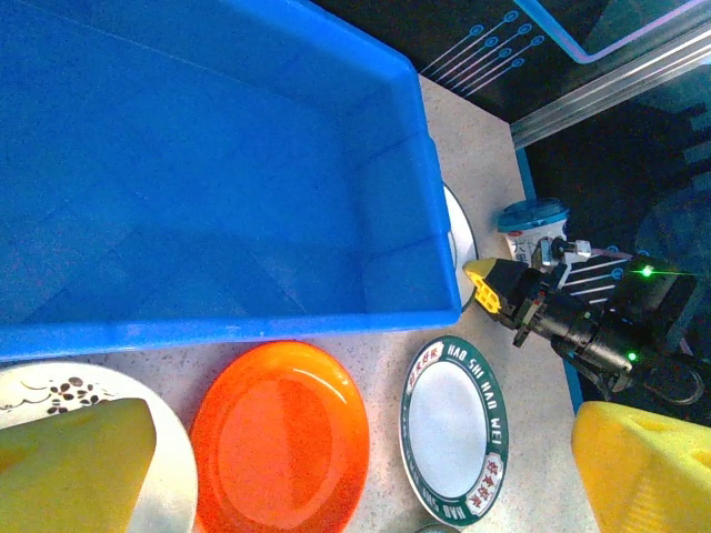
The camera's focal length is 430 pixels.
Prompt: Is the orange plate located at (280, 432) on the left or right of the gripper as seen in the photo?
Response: Left.

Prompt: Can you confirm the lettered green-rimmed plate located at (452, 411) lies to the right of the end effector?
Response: Yes.

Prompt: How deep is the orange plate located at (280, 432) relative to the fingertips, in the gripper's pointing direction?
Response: 15.9 cm.

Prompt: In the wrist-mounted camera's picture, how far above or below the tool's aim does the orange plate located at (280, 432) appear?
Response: Down by 18.2 cm.

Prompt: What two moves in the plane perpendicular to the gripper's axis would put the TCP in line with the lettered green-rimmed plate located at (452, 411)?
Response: Right by 9.6 cm; down by 27.1 cm.

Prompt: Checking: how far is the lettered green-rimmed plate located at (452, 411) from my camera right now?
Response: 45.5 cm.

